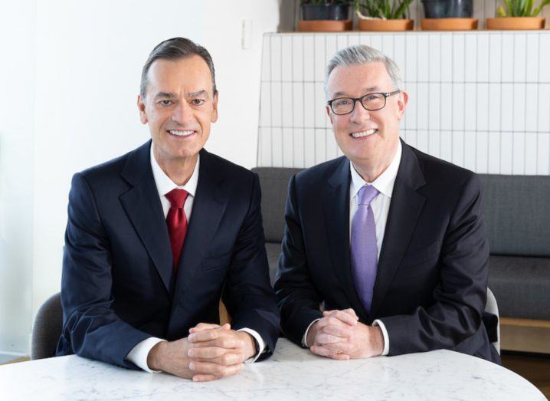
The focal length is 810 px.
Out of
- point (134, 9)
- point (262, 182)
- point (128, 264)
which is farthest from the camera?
point (262, 182)

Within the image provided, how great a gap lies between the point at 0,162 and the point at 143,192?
6.83ft

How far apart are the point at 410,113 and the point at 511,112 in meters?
0.52

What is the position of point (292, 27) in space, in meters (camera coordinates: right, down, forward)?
(0.10, -1.04, 4.89)

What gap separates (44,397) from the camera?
1.42 meters

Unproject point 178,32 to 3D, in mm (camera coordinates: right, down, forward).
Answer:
(-434, -752, 3623)

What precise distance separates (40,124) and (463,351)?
2.49m

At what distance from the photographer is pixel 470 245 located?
193 centimetres

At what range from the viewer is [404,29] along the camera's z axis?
446cm

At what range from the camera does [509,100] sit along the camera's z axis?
4.17m

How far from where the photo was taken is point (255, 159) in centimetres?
452

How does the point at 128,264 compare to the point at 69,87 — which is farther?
the point at 69,87

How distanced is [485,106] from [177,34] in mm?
1660

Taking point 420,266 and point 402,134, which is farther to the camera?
point 402,134

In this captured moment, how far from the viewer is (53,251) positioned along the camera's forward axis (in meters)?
3.81

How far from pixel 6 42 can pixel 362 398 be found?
288cm

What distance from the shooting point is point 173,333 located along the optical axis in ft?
6.25

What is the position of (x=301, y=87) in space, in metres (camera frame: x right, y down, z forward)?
(0.15, -0.62, 4.44)

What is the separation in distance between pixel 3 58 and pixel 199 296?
2255 mm

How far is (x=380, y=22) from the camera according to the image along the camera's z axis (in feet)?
14.6

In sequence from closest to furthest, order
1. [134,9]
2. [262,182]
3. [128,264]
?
[128,264] → [134,9] → [262,182]

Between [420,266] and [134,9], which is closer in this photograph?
[420,266]

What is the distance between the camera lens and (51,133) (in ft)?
12.3
